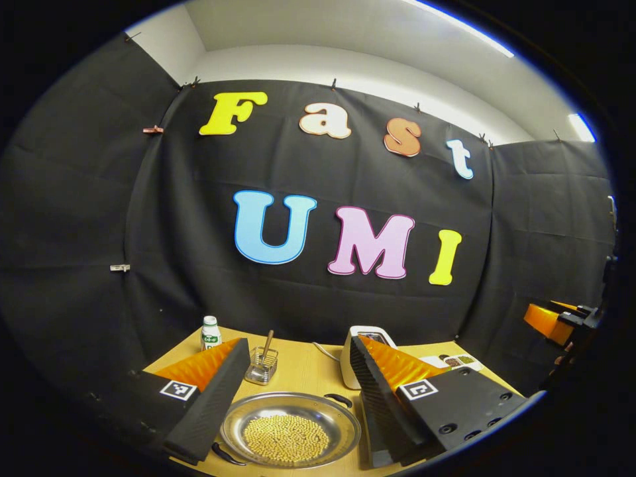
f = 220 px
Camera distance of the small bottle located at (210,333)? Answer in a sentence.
The small bottle located at (210,333) sits 472 millimetres from the camera.
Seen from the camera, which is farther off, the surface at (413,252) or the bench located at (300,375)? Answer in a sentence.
Seen from the camera, of the surface at (413,252) and the bench located at (300,375) the further one is the surface at (413,252).
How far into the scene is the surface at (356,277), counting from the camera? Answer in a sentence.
The distance from the camera to the surface at (356,277) comes out to 857 millimetres.
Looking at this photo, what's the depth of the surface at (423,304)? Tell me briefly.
The depth of the surface at (423,304) is 895 millimetres.
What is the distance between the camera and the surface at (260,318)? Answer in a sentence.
The photo places the surface at (260,318) at a depth of 813 millimetres.
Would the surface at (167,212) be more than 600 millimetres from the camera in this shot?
yes
